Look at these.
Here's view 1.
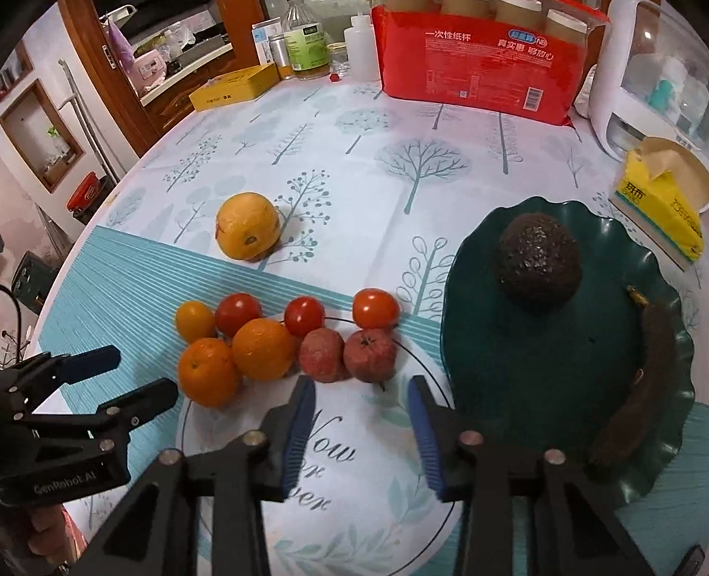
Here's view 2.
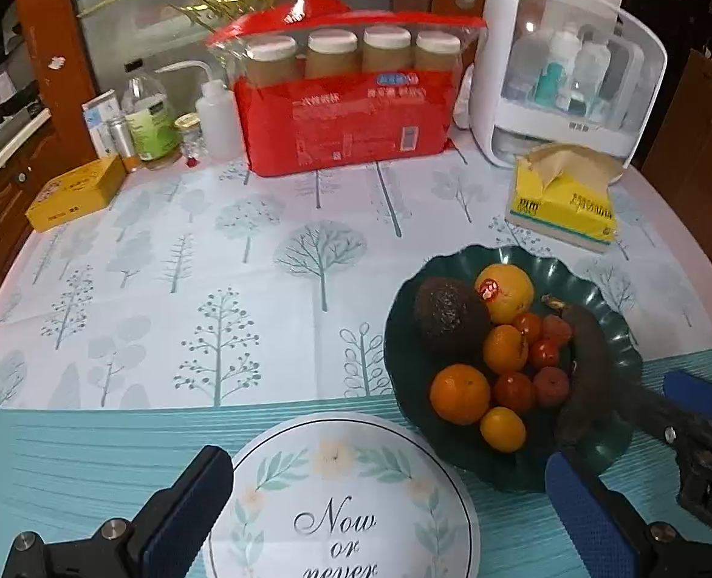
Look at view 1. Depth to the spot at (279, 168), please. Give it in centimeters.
28.7 centimetres
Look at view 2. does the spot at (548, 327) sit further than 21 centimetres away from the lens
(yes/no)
yes
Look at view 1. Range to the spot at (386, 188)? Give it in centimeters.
24.7 centimetres
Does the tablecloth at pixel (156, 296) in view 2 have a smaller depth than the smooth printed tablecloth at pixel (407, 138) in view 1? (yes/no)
no
